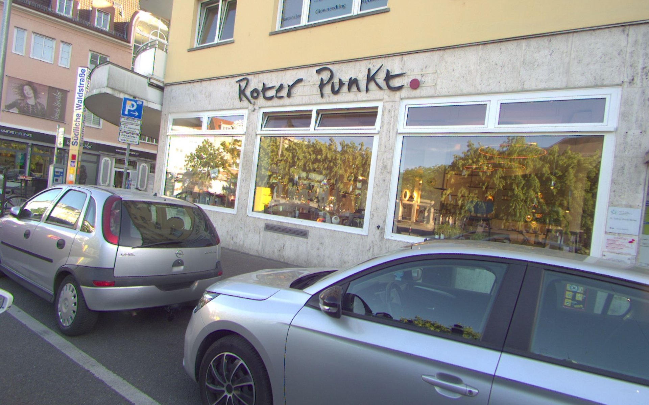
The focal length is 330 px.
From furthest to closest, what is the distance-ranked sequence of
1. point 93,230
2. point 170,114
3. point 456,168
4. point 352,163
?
point 456,168 → point 352,163 → point 170,114 → point 93,230

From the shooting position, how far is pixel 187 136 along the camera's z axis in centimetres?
960

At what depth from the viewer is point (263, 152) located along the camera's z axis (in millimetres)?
8456

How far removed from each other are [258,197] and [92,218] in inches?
204

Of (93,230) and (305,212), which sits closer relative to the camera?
(93,230)

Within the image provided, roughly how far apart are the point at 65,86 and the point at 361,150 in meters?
22.4

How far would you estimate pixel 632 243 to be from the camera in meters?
4.61

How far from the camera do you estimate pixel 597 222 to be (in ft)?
18.4

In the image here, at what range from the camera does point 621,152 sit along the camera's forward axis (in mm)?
4687

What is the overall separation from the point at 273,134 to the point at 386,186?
311cm

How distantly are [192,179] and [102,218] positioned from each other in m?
7.17

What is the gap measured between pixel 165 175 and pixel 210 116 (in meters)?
2.35

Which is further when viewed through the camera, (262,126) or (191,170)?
(191,170)

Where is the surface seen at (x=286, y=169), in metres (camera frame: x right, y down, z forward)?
(-2.35, -2.43, 20.00)

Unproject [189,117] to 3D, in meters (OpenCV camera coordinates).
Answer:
(-3.94, -2.61, 9.62)

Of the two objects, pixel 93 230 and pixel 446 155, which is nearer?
pixel 93 230

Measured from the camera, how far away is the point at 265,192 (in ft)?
28.3

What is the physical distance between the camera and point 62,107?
878 inches

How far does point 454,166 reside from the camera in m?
14.5

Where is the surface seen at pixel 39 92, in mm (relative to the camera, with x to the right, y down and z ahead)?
(-18522, -7430, 21554)

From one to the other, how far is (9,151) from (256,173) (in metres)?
22.6

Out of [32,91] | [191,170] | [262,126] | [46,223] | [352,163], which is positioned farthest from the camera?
[32,91]

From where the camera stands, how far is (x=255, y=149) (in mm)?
8225
